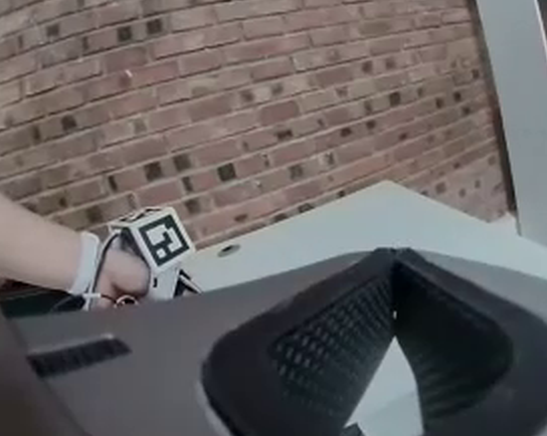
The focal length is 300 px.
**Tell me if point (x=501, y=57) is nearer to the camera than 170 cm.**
Yep

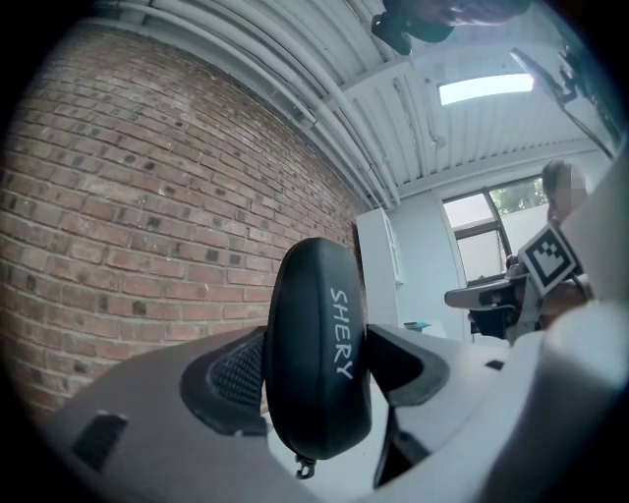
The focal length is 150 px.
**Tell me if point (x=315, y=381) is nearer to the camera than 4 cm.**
Nope

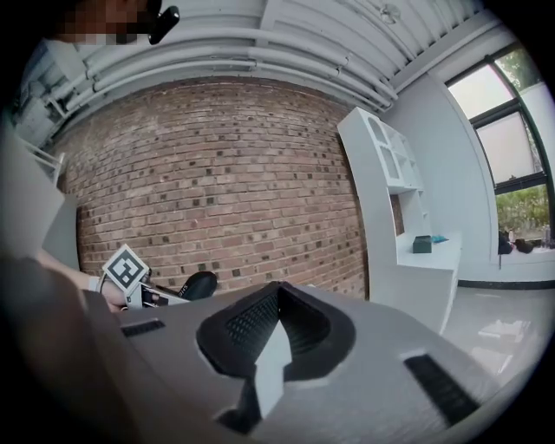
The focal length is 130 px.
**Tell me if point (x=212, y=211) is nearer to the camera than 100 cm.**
Yep

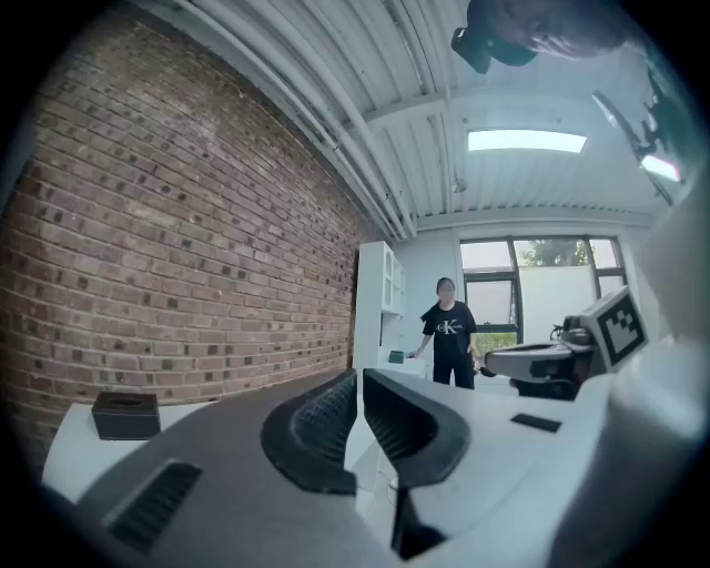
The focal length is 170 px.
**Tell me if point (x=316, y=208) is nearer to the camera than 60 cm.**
Nope

